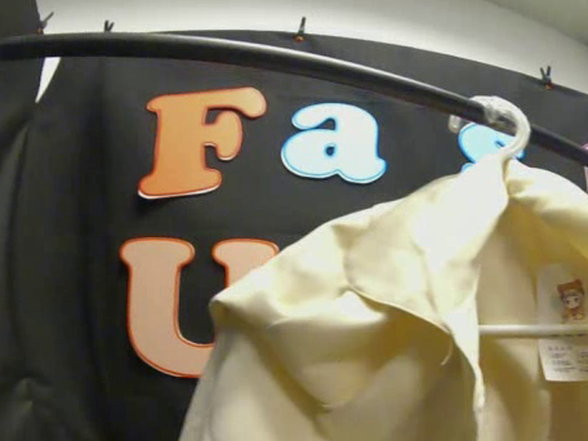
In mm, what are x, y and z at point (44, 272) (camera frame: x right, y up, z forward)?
(-541, -97, 768)

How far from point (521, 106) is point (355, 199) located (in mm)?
674

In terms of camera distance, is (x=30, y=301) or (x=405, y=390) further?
(x=30, y=301)

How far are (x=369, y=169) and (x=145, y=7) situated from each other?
125.5cm

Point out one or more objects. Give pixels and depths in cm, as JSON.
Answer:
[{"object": "black rail", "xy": [199, 56], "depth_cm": 22.0}, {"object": "cream shirt", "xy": [418, 391], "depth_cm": 19.6}]

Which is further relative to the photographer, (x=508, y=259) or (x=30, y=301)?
(x=30, y=301)

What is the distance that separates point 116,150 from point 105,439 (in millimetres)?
709

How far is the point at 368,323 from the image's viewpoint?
207 millimetres

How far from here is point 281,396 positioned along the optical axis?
0.732ft

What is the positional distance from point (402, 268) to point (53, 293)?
804 millimetres

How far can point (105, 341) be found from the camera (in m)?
0.740

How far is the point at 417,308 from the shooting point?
0.638ft

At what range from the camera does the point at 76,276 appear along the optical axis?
796mm

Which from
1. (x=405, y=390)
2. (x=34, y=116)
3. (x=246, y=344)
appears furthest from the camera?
(x=34, y=116)

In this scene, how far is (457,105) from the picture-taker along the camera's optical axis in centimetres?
26.7

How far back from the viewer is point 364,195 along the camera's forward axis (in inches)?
32.98

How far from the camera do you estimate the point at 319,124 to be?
0.925 metres

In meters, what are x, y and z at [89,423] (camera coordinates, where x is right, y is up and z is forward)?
(-0.449, -0.447, 0.689)
